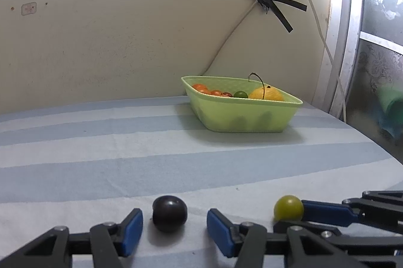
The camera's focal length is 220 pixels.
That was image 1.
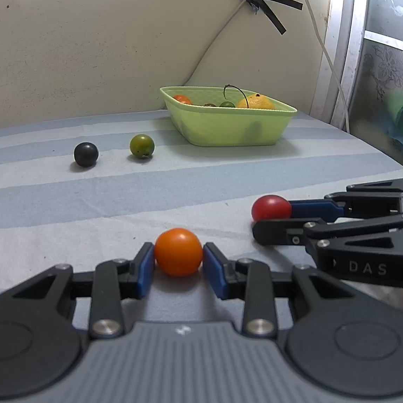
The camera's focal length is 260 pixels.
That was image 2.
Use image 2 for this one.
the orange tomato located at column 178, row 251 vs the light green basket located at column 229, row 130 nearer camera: the orange tomato
